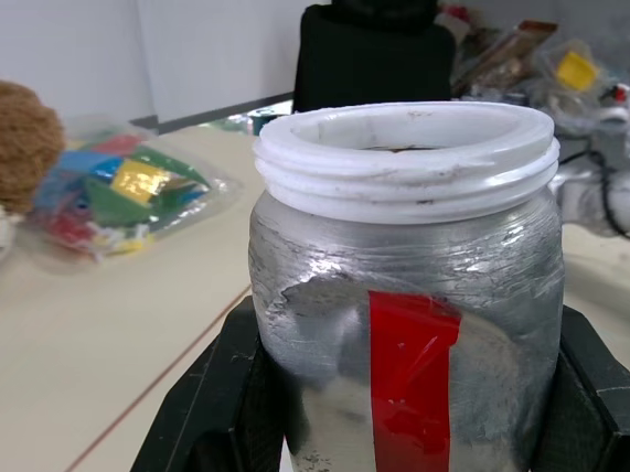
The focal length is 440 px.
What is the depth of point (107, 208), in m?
0.375
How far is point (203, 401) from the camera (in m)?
0.061
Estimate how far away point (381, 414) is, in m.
0.063
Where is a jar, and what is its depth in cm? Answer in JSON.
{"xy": [408, 269], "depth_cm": 5.6}
